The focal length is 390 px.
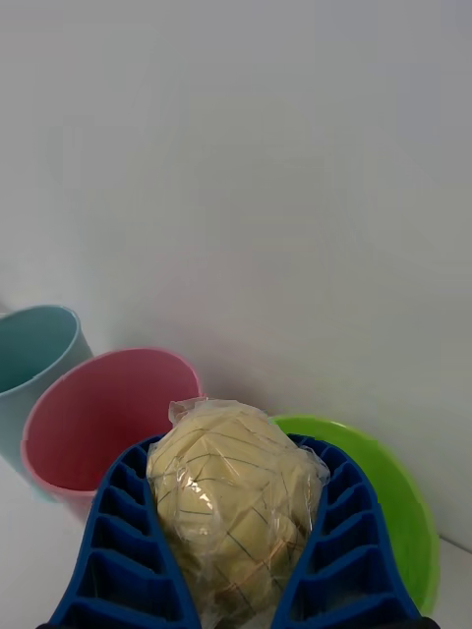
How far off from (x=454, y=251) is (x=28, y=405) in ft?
1.41

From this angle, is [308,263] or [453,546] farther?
[453,546]

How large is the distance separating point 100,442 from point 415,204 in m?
0.40

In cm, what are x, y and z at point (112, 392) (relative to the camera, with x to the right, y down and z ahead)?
(-13.4, 8.5, 43.4)

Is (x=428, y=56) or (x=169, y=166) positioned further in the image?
(x=169, y=166)

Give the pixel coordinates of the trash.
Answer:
(235, 501)

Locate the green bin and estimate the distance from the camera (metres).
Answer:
(403,501), 0.276 metres

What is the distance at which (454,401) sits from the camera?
33.6 centimetres

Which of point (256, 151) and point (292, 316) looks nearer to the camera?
point (256, 151)

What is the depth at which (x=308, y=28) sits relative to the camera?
0.844 ft

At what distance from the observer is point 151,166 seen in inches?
15.90

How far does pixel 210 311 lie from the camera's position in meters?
0.47

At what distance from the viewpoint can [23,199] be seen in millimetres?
596

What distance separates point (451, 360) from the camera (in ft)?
1.04

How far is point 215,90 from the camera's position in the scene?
31.9cm

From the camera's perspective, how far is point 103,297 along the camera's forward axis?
23.80 inches

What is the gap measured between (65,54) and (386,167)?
1.141ft

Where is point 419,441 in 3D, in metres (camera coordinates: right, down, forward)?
(0.188, 0.125, 0.384)

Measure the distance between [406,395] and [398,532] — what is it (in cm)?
12.4
